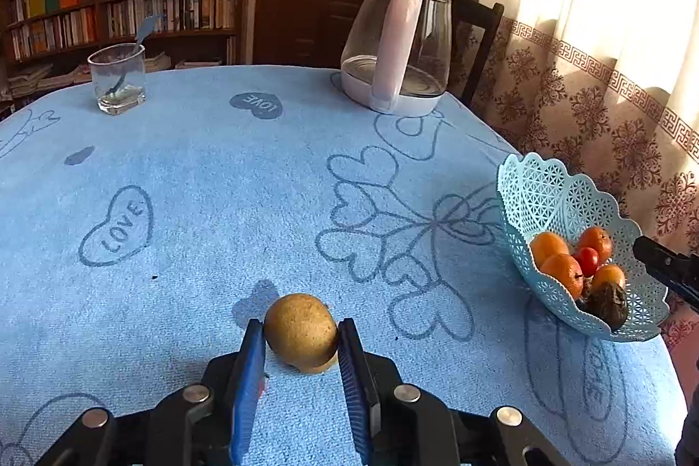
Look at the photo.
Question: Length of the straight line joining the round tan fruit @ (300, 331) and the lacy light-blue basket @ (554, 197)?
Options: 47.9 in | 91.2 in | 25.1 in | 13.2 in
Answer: 13.2 in

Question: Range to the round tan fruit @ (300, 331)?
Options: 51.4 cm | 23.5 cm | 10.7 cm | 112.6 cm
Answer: 10.7 cm

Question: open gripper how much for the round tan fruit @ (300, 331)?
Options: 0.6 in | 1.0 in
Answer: 1.0 in

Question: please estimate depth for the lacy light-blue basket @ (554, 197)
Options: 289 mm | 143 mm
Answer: 289 mm

